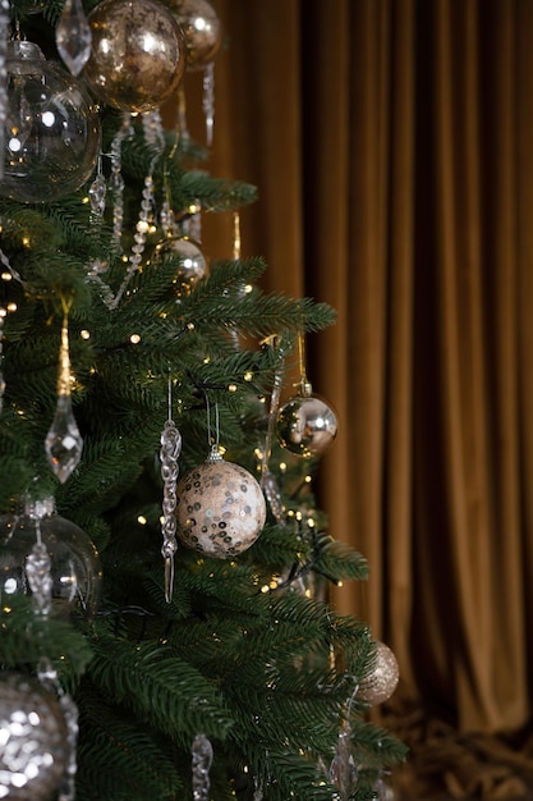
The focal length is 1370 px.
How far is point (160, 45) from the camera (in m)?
1.14
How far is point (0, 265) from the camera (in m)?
1.07
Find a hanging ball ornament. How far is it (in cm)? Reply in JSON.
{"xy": [220, 508], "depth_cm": 113.8}
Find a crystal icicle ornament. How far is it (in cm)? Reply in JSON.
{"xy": [170, 497], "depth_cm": 112.2}
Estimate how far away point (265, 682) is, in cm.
113.6
